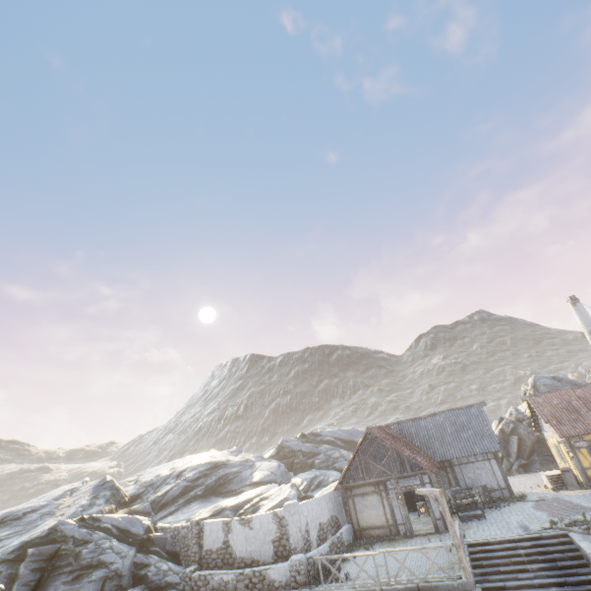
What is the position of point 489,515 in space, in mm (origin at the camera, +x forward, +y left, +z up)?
(18522, -11472, -13082)

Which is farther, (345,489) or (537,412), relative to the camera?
(537,412)

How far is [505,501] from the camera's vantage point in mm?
20453

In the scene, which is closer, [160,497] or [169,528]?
[169,528]

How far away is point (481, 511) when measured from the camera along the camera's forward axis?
19.1m

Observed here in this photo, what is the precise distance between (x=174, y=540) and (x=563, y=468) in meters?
25.9

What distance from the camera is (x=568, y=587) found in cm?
1244

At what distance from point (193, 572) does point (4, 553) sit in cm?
1000

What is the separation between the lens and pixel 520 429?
29231 mm

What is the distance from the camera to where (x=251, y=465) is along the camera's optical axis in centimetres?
3230

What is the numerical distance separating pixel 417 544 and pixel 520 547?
15.8 feet

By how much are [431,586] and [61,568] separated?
17.4m

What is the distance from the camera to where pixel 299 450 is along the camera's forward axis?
37444mm

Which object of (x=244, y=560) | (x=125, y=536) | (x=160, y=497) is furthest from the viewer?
(x=160, y=497)

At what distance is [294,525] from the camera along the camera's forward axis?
16206mm

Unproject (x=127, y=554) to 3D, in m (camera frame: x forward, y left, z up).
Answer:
(16.76, 8.77, -13.58)

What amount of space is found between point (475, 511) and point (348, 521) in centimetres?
787

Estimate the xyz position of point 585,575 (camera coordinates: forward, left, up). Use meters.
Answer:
(12.59, -11.71, -11.35)

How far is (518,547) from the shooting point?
14356 mm

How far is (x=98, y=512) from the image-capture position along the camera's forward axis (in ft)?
70.5

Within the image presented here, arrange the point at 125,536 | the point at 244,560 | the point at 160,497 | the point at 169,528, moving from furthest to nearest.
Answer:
the point at 160,497
the point at 169,528
the point at 125,536
the point at 244,560

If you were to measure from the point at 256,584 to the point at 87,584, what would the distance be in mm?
7980

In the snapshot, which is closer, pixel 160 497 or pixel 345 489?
pixel 345 489
